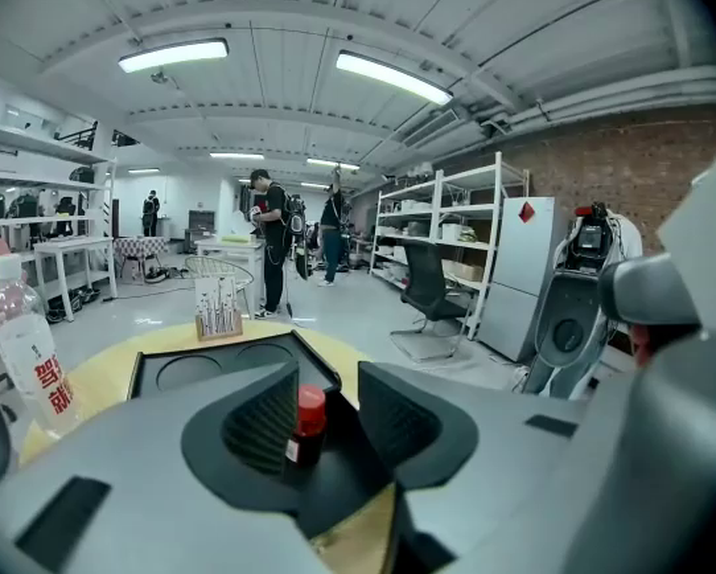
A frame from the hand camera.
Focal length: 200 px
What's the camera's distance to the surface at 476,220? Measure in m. About 2.709 m from the camera.
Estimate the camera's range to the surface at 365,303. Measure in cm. 298.2 cm, roughly.
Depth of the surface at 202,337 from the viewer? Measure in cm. Roughly 34.6 cm from the viewpoint.
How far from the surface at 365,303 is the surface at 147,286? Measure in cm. 322.9 cm
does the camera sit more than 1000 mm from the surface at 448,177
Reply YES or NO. YES
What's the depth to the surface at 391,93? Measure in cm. Maybe 193.8 cm.
